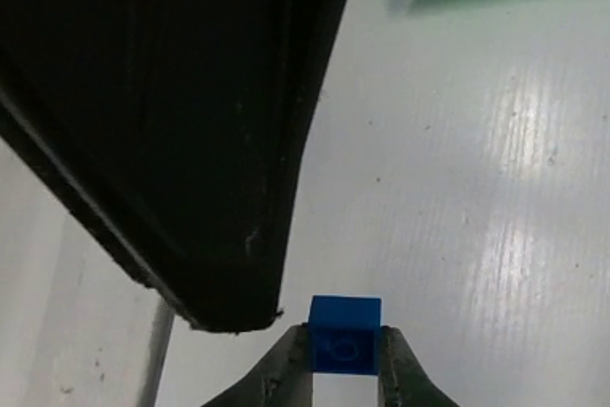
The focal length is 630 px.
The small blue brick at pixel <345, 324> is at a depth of 5 in.
